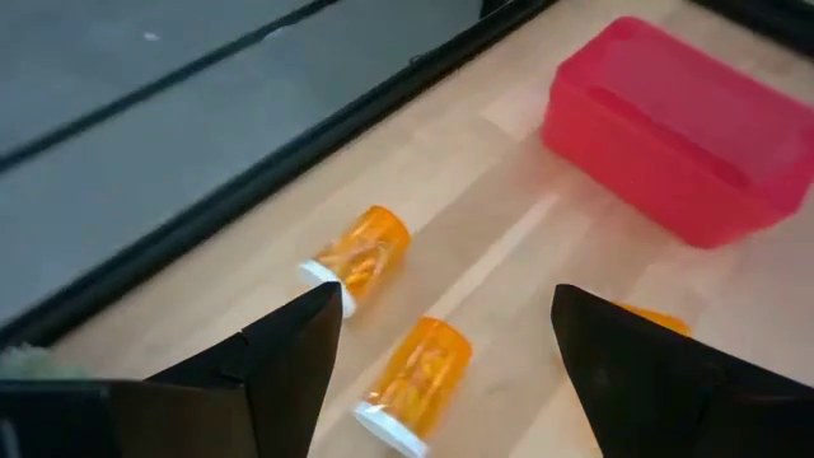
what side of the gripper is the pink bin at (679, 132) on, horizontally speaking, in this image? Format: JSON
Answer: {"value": "right"}
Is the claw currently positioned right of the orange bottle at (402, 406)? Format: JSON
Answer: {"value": true}
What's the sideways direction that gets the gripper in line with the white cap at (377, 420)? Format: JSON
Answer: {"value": "left"}
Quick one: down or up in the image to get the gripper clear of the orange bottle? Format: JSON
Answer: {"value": "up"}
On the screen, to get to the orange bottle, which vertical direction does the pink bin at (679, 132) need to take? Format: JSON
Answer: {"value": "down"}
